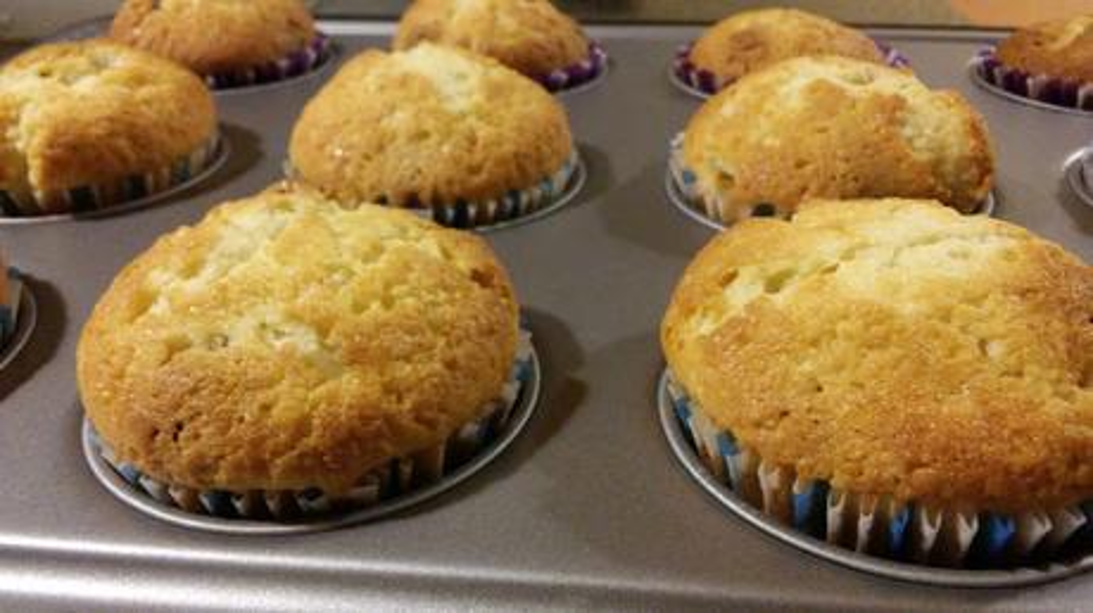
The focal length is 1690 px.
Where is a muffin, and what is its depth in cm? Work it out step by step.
Pixel: (295, 355)
Opposite edges: (81, 393), (514, 317)
Size in pixels = √((514 - 81)² + (393 - 317)²) = 440 px
True size ≈ 7.2 cm
Depth = focal length · true size / size in pixels = 1690 · 7.2 / 440 = 27.7 cm
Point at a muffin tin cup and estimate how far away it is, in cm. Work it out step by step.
Pixel: (317, 504)
Opposite edges: (127, 504), (526, 424)
Size in pixels = √((526 - 127)² + (504 - 424)²) = 407 px
True size ≈ 6.6 cm
Depth = focal length · true size / size in pixels = 1690 · 6.6 / 407 = 27.4 cm
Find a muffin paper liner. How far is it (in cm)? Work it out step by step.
Pixel: (362, 493)
Opposite edges: (139, 493), (504, 426)
Size in pixels = √((504 - 139)² + (493 - 426)²) = 371 px
True size ≈ 6.0 cm
Depth = focal length · true size / size in pixels = 1690 · 6.0 / 371 = 27.3 cm
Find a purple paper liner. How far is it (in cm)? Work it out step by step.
Pixel: (718, 84)
Opposite edges: (673, 74), (906, 58)
Size in pixels = √((906 - 673)² + (74 - 58)²) = 234 px
True size ≈ 5.9 cm
Depth = focal length · true size / size in pixels = 1690 · 5.9 / 234 = 42.6 cm
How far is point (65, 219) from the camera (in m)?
0.359
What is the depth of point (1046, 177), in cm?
36.3
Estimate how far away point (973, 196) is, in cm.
33.8
